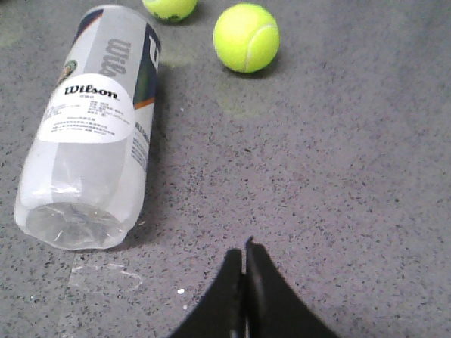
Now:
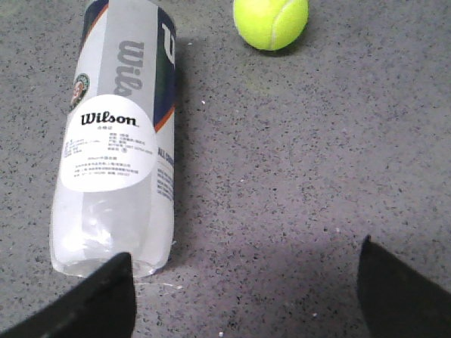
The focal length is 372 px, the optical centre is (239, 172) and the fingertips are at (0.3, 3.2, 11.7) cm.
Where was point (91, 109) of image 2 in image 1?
[75, 83]
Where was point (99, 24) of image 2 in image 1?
[92, 27]
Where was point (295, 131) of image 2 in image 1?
[267, 134]
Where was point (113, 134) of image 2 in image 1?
[94, 102]
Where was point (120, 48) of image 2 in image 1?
[109, 43]
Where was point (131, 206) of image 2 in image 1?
[104, 159]
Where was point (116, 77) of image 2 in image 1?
[102, 62]
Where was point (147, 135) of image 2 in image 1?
[127, 108]
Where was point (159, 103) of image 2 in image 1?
[140, 91]
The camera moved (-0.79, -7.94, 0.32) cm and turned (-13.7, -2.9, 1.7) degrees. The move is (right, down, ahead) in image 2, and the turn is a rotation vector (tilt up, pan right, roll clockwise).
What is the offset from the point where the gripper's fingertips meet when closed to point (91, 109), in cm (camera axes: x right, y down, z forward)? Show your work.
Same point in image 1: (75, 83)
Lens distortion: small
Corrected for the turn = (75, 83) rotated by (13.7, 2.9, -1.7) degrees = (79, -10)
Parallax in y = -10 − 109 = -119 px
Pixels from centre = -10 − 172 = -182 px
Depth = (focal length × move down − pixels from centre × move ahead) / parallax = (372 × (-7.94) − (-182) × 0.32) / (-119) = (-2953.68 − (-58.24)) / (-119) = -2895.44 / (-119) = 24.3 cm
Right of the camera = (x − centre x) × depth / focal length = (91 − 239) × 24.3 / 372 = -9.7 cm
Down from the camera = (y − centre y) × depth / focal length = (109 − 172) × 24.3 / 372 = -4.1 cm
Offset = (right, down, depth) − fingertips = (-9.7, -4.1, 24.3) − (0.3, 3.2, 11.7) = (-10.0, -7.3, 12.6) cm
Between the fingers? no
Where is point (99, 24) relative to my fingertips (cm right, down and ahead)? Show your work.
Same point in image 1: (92, 27)
Lens distortion: small
Corrected for the turn = (92, 27) rotated by (13.7, 2.9, -1.7) degrees = (89, -79)
Parallax in y = -79 − 24 = -103 px
Pixels from centre = -79 − 172 = -251 px
Depth = (focal length × move down − pixels from centre × move ahead) / parallax = (372 × (-7.94) − (-251) × 0.32) / (-103) = (-2953.68 − (-80.32)) / (-103) = -2873.36 / (-103) = 27.9 cm
Right of the camera = (x − centre x) × depth / focal length = (99 − 239) × 27.9 / 372 = -10.5 cm
Down from the camera = (y − centre y) × depth / focal length = (24 − 172) × 27.9 / 372 = -11.1 cm
Offset = (right, down, depth) − fingertips = (-10.5, -11.1, 27.9) − (0.3, 3.2, 11.7) = (-10.8, -14.3, 16.2) cm
Between the fingers? no
